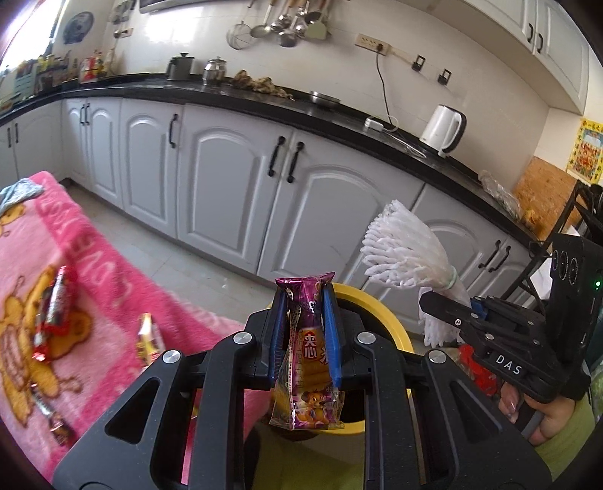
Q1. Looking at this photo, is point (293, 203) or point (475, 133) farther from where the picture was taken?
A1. Point (475, 133) is further.

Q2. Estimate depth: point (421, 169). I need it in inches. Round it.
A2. Close to 21 inches.

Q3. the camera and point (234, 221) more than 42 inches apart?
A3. no

